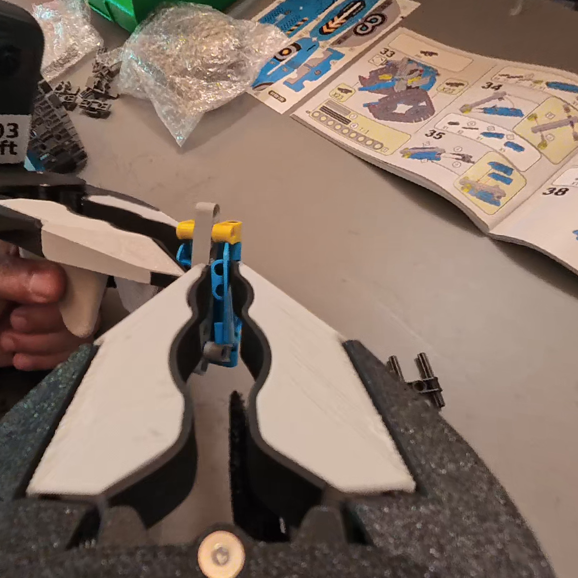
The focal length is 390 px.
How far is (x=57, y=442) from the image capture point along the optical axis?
0.208ft

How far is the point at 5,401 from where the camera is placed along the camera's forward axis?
230 millimetres

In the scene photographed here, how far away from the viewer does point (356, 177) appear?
0.313 m

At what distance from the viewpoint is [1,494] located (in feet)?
0.177

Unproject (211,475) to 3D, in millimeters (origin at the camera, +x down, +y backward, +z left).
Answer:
(112, -221, 49)

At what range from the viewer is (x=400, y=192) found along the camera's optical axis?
0.991 ft

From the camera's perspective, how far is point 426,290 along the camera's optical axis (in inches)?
10.45

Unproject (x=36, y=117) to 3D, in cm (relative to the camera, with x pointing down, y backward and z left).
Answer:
(-14.6, -30.9, 22.0)

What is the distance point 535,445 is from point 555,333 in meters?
0.065

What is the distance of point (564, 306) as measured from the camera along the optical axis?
254 millimetres

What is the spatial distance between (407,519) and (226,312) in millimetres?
96

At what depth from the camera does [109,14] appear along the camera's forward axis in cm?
39.9

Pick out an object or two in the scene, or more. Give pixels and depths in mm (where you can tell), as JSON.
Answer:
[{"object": "black pin connector", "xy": [421, 385]}, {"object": "sticker sheet", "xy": [324, 27], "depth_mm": 397}, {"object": "open instruction booklet", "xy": [515, 164], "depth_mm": 287}]
